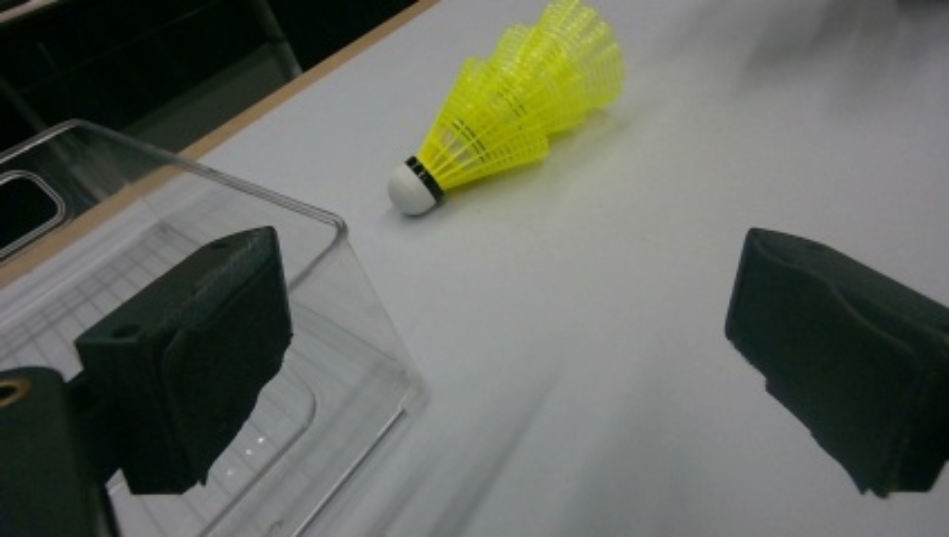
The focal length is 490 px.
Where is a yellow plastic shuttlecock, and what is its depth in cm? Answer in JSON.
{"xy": [524, 95], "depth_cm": 24.8}
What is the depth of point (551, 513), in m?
0.140
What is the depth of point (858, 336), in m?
0.066
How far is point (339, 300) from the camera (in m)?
0.132
